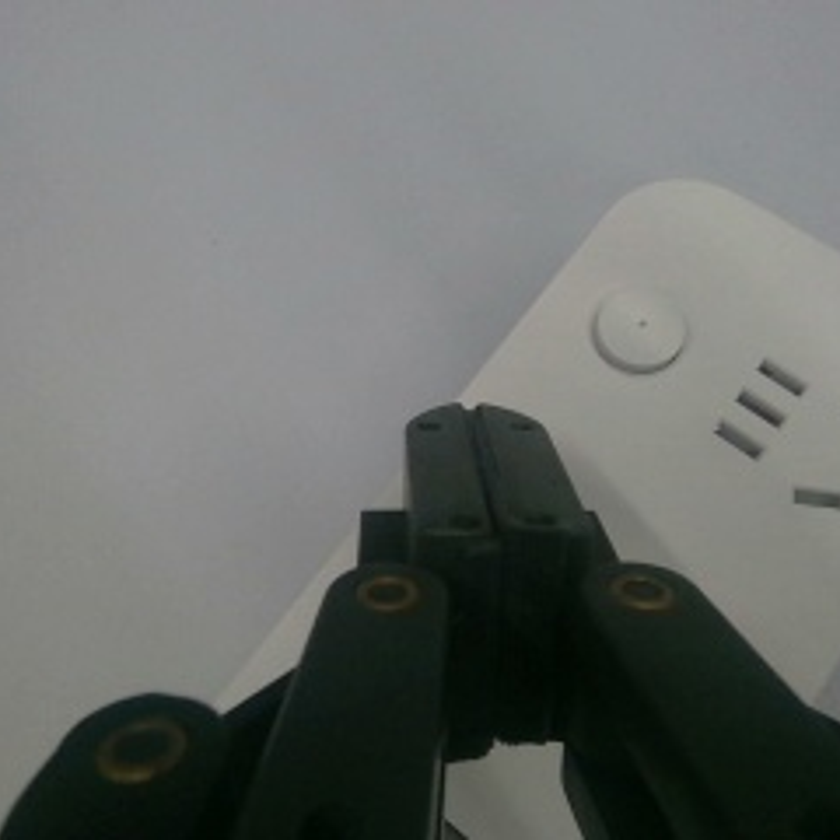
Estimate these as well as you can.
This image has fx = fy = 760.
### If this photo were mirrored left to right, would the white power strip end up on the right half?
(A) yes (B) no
B

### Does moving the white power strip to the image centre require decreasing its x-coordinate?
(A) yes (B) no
A

